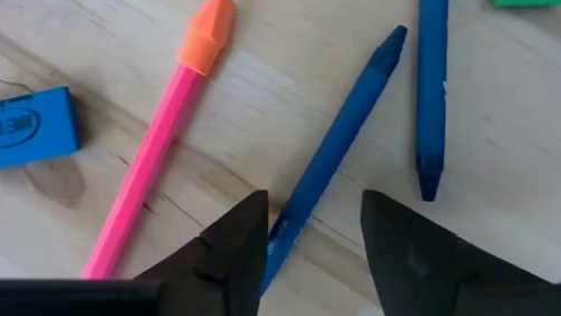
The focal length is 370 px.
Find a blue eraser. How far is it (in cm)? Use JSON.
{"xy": [9, 130], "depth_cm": 10.1}
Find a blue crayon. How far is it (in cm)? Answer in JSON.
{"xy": [334, 154], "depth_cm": 9.5}
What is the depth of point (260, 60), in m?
0.100
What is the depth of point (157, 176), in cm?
10.4
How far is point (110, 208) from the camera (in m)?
0.106
